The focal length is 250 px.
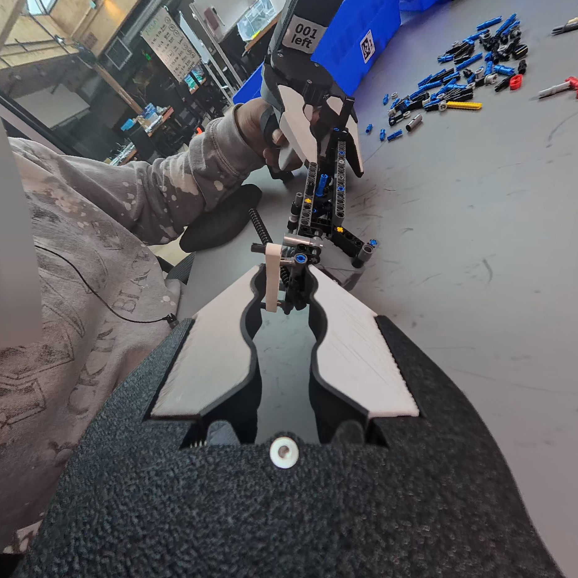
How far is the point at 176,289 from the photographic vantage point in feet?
1.27

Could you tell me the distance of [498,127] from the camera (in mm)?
210

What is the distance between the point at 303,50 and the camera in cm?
27.9

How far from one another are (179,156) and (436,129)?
0.36m

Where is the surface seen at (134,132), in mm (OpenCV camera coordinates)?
(-1766, -1772, 2856)

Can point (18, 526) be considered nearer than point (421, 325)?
No

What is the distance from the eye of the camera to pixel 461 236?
0.17 m

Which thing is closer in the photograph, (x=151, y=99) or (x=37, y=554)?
(x=37, y=554)

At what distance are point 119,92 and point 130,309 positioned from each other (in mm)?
6633

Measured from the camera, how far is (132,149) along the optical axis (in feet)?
9.46

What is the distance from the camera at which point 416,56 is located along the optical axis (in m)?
0.37

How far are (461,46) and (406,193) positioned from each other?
238mm

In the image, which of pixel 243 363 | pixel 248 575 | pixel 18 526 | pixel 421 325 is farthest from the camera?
pixel 18 526

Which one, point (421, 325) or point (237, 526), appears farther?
point (421, 325)

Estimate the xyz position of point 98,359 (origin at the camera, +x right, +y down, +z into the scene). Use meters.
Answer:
(-0.210, 0.078, 0.272)

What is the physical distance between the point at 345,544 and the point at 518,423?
11.6 cm

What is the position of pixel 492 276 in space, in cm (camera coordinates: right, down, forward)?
(12.0, -0.7, 14.9)

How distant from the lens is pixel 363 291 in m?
0.19

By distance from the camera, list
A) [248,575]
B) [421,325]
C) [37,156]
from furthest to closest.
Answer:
[37,156] > [421,325] > [248,575]

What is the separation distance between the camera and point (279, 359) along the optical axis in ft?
0.67

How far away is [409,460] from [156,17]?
2.63m

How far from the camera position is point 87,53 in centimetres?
469.8

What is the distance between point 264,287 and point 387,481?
0.10m
